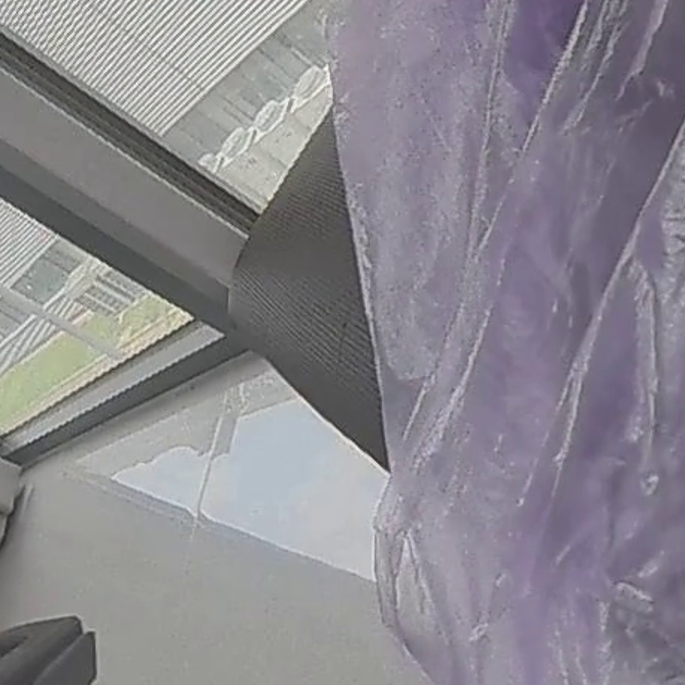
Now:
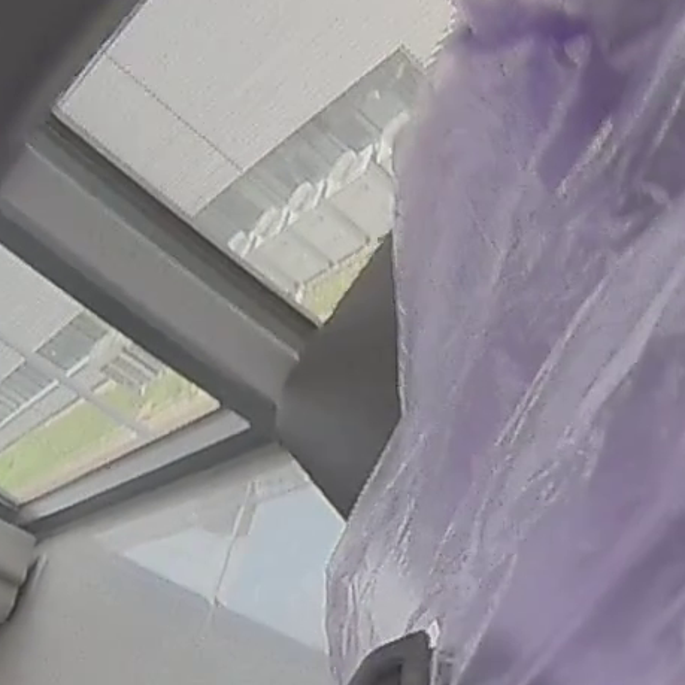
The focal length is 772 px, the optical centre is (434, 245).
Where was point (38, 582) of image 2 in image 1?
[26, 511]
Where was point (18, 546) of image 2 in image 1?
[4, 478]
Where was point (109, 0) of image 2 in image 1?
out of view
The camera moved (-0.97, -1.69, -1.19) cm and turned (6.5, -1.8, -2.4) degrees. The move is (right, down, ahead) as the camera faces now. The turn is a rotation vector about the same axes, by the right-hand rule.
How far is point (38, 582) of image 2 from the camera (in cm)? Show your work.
In image 1: (26, 511)
Lens distortion: too large to triangulate
Depth ≈ 176.4 cm
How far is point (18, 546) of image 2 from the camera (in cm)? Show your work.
In image 1: (4, 478)
Lens distortion: too large to triangulate
Depth ≈ 182.4 cm
